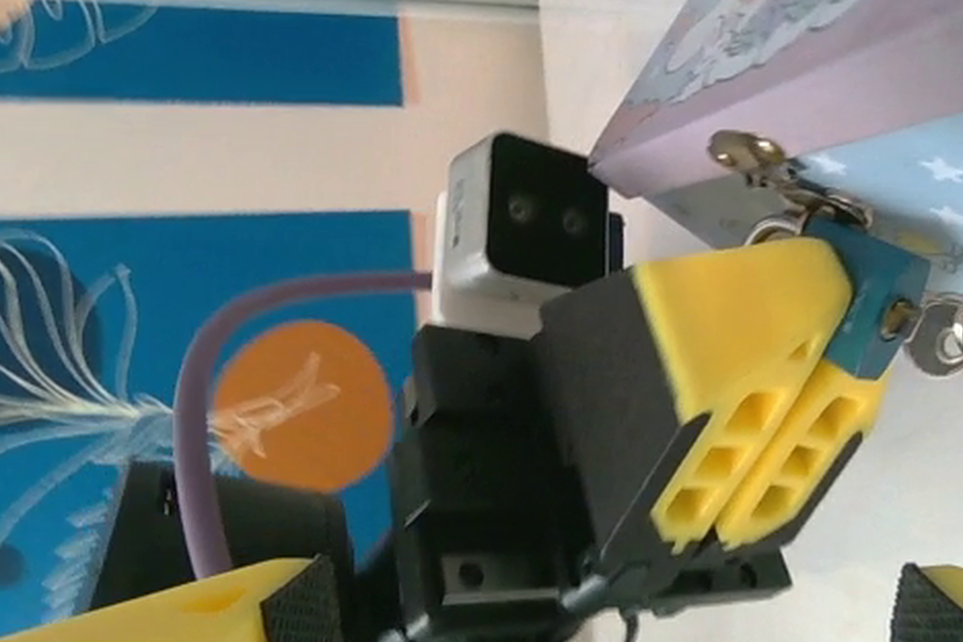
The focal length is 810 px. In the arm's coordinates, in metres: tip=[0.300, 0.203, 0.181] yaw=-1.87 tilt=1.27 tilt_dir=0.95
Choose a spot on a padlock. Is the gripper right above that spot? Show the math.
Padlock: at (871, 293)
Spot straight below the gripper: right of the picture
Error right in the picture ≈ -0.041 m
Error up in the picture ≈ 0.028 m
Picture right, in the arm's axes = (cos(yaw), sin(yaw)) = (cos(-1.87), sin(-1.87)) = (-0.295, -0.956)
Picture up, in the arm's axes = (-sin(yaw), cos(yaw)) = (0.956, -0.295)
Move = error right · picture right + error up · picture up = -0.041 · (-0.295, -0.956) + 0.028 · (0.956, -0.295) = (0.039, 0.031) m
New position = tip + move = (0.300, 0.203) + (0.039, 0.031) = (0.339, 0.234) m
Length of the move = √(0.039² + 0.031²) = 0.050 m
Lined up (within 0.02 m)? 0.050 ≥ 0.02, so no
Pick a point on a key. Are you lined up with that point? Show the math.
Key: at (945, 344)
Spot straight below the gripper: right of the picture
Error right in the picture ≈ -0.062 m
Error up in the picture ≈ 0.012 m
Picture right, in the arm's axes = (cos(yaw), sin(yaw)) = (cos(-1.87), sin(-1.87)) = (-0.295, -0.956)
Picture up, in the arm's axes = (-sin(yaw), cos(yaw)) = (0.956, -0.295)
Move = error right · picture right + error up · picture up = -0.062 · (-0.295, -0.956) + 0.012 · (0.956, -0.295) = (0.030, 0.056) m
New position = tip + move = (0.300, 0.203) + (0.030, 0.056) = (0.330, 0.259) m
Length of the move = √(0.030² + 0.056²) = 0.064 m
Lined up (within 0.02 m)? 0.064 ≥ 0.02, so no
